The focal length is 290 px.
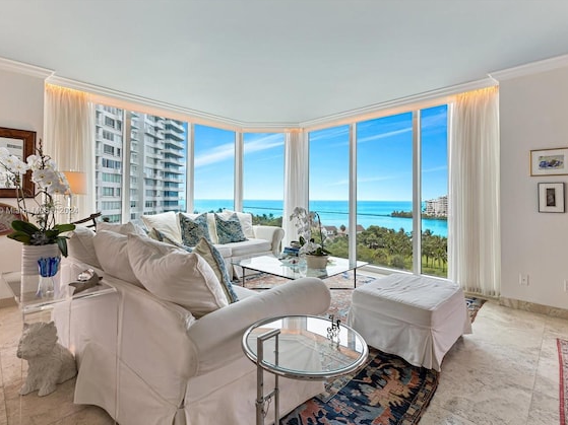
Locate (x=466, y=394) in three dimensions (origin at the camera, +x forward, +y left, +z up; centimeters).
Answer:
(184, -111, -111)

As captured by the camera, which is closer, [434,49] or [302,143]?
[434,49]

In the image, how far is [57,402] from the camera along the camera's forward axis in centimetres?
164

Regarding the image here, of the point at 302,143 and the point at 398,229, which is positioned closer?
the point at 398,229

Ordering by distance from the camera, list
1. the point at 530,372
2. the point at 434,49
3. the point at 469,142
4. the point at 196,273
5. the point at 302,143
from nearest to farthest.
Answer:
the point at 196,273 → the point at 530,372 → the point at 434,49 → the point at 469,142 → the point at 302,143

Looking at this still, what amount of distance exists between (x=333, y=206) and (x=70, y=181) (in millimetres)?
4064

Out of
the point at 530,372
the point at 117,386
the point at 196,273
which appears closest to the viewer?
the point at 196,273

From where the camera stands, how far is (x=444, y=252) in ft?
13.8

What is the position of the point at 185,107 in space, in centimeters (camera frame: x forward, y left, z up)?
(454, 155, 166)

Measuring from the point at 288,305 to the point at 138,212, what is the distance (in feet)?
12.2

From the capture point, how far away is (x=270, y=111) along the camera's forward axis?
4.86 meters

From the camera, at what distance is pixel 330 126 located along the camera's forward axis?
539cm

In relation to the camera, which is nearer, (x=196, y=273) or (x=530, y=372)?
(x=196, y=273)

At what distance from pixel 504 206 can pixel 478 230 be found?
45 centimetres

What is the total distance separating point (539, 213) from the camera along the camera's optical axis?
10.5 ft

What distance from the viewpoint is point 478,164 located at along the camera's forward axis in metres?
3.74

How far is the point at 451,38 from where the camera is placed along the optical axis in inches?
104

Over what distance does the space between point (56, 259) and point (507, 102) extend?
4.42 metres

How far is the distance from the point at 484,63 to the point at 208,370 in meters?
3.81

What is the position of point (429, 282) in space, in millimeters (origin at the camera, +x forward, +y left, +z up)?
(2553, -1234, -597)

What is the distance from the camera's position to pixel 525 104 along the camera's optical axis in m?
3.26

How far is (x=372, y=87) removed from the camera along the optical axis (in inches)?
150

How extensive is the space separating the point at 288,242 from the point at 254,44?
3.80 m
